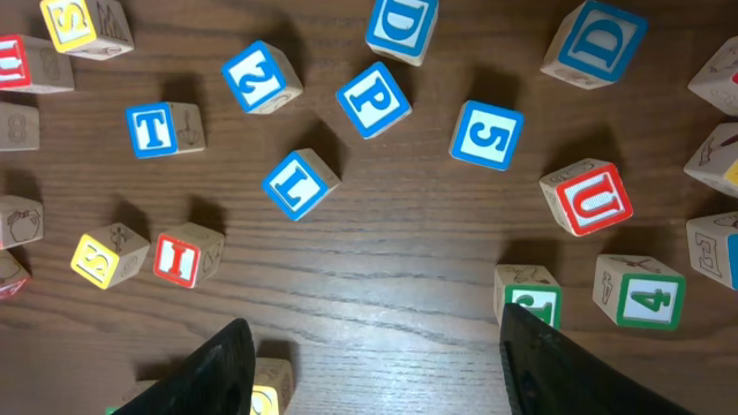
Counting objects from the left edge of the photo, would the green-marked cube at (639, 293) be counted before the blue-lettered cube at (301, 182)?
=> no
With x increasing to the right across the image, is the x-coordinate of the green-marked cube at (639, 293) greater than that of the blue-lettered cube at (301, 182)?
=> yes
